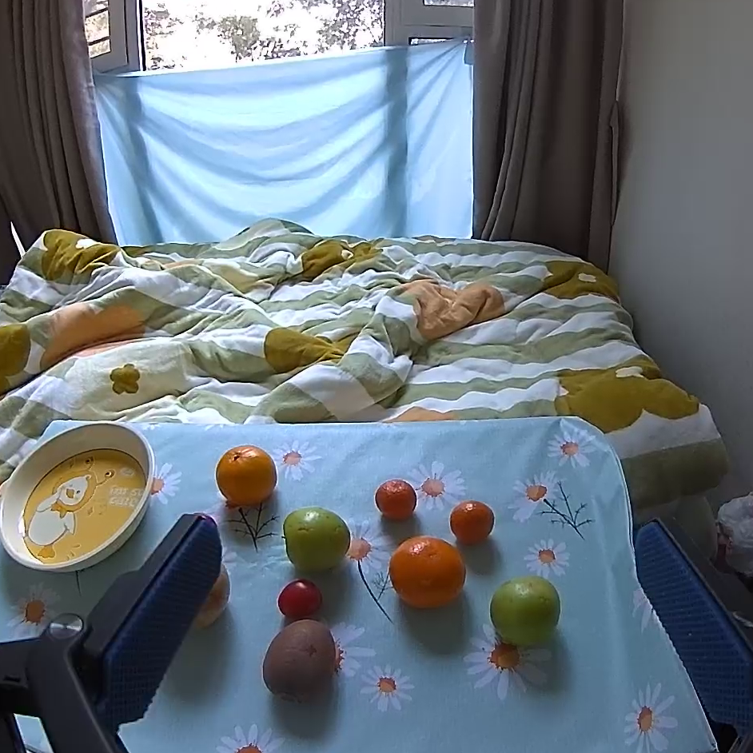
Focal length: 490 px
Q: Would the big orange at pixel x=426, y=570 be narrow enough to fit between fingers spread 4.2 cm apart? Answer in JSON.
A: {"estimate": false}
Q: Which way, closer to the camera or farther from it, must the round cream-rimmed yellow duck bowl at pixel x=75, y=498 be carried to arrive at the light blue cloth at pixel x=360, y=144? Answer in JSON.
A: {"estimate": "farther"}
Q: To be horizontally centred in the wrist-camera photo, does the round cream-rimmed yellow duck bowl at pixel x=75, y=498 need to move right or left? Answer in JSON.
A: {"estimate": "right"}
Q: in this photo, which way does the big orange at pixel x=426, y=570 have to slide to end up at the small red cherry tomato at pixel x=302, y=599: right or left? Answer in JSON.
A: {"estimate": "left"}
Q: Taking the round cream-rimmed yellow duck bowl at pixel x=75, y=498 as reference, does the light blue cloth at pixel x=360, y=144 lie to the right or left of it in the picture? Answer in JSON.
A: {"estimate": "right"}
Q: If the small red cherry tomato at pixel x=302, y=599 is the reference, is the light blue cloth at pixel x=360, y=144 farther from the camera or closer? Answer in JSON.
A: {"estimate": "farther"}
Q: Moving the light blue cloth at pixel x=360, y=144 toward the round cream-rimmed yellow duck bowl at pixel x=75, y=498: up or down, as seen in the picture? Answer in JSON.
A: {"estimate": "down"}
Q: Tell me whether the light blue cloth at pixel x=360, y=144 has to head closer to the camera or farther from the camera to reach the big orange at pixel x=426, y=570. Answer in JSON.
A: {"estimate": "closer"}
